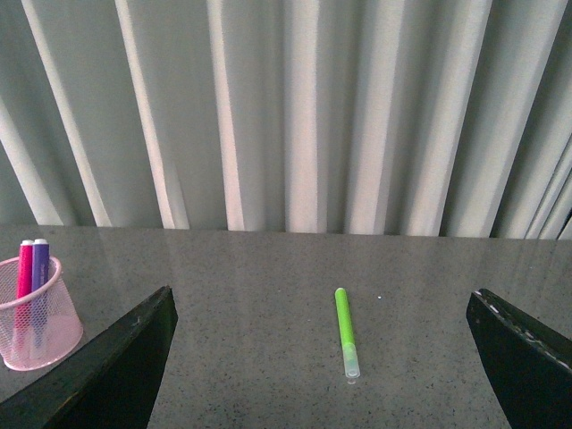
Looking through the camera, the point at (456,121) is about 20.6 inches away.
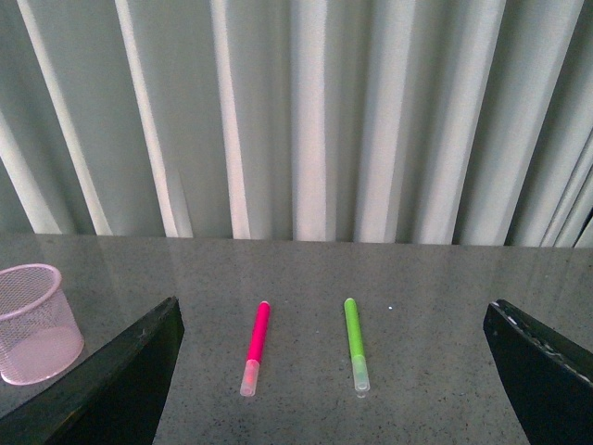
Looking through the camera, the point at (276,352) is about 17.1 inches away.
